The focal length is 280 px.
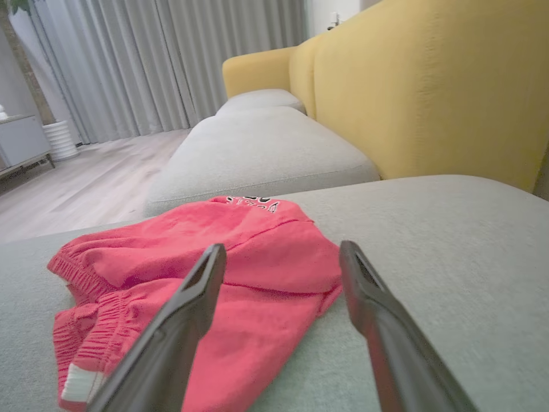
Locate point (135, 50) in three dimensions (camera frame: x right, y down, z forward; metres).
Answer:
(-1.592, -1.773, 3.349)

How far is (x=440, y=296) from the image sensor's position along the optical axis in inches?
8.37

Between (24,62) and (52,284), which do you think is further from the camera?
(24,62)

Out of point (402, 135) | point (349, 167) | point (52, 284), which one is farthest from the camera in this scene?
point (349, 167)

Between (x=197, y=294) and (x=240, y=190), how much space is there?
1.779ft

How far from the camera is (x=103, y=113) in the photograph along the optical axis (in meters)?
3.586

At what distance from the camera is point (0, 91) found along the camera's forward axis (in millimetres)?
2623

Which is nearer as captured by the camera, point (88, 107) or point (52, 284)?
point (52, 284)

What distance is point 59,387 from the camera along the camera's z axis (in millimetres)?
171

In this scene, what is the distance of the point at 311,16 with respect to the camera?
293.0 centimetres

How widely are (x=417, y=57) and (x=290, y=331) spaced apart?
1.786 ft

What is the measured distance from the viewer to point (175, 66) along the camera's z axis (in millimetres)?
3426

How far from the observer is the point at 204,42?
3.339 metres

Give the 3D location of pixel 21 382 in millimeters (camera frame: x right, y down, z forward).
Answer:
(-185, 128, 189)

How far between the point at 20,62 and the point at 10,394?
12.018 feet

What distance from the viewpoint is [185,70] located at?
3448 mm

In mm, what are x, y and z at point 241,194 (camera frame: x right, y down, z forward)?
(-73, -23, 622)

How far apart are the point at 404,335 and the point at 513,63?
0.633 meters

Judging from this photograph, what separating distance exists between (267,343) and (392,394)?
0.122 meters

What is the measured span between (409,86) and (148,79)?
3628 mm

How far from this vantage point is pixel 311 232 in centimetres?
21.5

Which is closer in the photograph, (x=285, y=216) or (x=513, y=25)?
(x=285, y=216)

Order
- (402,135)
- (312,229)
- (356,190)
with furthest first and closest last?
1. (402,135)
2. (356,190)
3. (312,229)
